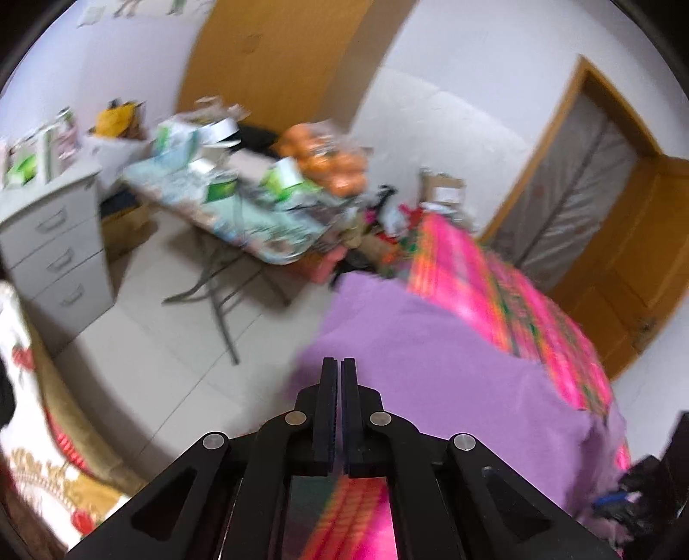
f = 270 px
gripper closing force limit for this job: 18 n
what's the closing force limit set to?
18 n
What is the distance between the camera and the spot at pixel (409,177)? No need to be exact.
Roughly 138 cm.
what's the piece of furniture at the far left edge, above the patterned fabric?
it's a white or light grey unit with three drawers.
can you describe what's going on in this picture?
it's a lived-in room seen from a gripper's camera, with the black gripper fingers pointing in from the bottom. a purple cloth lies over a bright striped cover in the middle, and behind it there's a folding table piled with stuff. there's also a white drawer unit on the left and a wooden door on the right.
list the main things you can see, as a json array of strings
["black gripper fingers", "purple cloth", "colorful striped cover", "folding table", "bag of orange round items", "white drawer unit", "wooden door", "tiled floor"]
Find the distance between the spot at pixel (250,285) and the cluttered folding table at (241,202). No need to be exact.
I get 68 cm.
